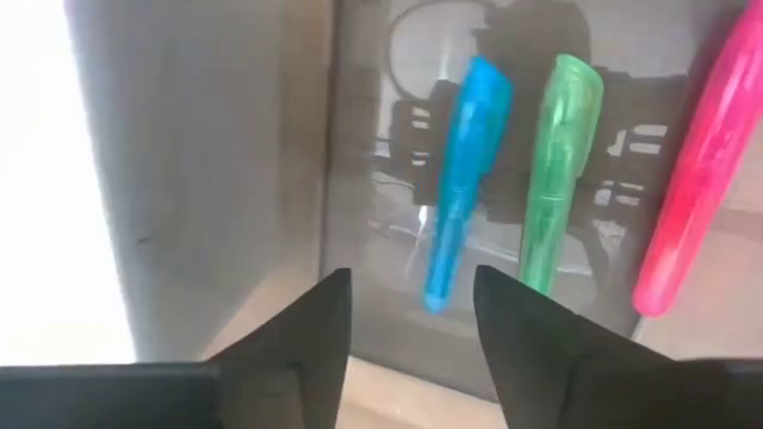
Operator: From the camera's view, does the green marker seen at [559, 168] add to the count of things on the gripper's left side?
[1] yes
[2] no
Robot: [2]
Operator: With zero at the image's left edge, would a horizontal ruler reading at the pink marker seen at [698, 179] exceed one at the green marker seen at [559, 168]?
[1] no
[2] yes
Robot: [2]
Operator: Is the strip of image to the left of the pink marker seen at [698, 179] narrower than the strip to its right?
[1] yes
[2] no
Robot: [2]
